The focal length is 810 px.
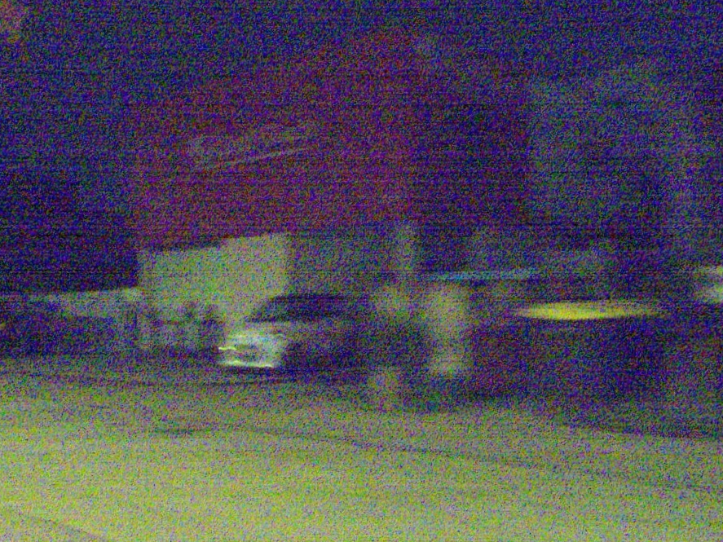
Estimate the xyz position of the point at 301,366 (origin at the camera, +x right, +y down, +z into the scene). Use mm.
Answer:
(-1143, 1758, 15334)

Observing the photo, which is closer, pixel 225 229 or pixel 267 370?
pixel 267 370

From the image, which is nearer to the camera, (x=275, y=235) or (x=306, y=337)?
(x=306, y=337)

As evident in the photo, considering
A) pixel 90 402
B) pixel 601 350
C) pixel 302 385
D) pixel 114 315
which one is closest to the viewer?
pixel 601 350

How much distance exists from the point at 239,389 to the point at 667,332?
6.79 m

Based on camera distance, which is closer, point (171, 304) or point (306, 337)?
point (306, 337)

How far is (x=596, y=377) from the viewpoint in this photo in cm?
907

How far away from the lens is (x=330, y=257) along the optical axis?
19226mm

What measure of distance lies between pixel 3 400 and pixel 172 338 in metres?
10.7

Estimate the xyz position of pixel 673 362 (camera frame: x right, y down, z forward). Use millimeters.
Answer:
(3922, 1117, 10281)

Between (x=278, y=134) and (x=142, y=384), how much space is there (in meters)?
7.73

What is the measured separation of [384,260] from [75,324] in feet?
43.0

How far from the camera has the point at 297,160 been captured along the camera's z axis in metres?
19.6

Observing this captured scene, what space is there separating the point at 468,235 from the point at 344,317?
462 centimetres

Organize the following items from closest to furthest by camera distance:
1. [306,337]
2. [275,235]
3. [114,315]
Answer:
[306,337]
[275,235]
[114,315]

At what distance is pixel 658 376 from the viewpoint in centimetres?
920

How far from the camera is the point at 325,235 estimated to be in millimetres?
19358

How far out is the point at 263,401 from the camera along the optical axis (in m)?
11.7

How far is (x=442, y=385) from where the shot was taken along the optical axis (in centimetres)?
1053

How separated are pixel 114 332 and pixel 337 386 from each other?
13832mm

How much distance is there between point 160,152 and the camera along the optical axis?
23.2m

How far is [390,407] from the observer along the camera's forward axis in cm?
1057

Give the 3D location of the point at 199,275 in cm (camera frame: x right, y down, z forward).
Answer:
(-448, 14, 2225)
